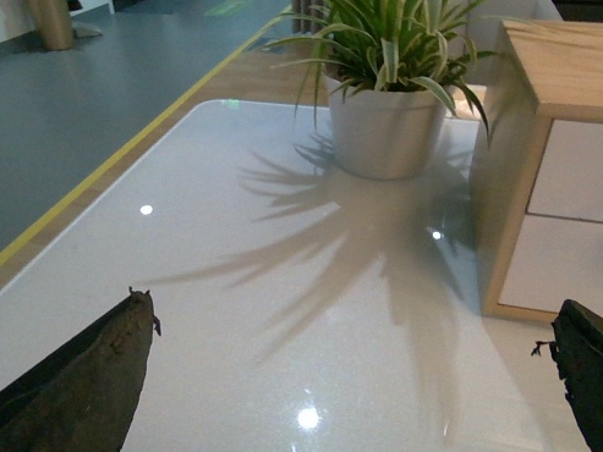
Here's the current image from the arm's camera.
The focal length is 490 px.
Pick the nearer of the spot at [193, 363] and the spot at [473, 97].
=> the spot at [193, 363]
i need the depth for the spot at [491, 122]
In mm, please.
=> 513mm
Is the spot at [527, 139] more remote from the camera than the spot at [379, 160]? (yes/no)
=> no
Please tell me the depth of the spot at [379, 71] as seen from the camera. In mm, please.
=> 548mm
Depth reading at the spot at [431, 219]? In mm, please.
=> 581mm
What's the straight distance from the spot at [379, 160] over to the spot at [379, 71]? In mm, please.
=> 122mm
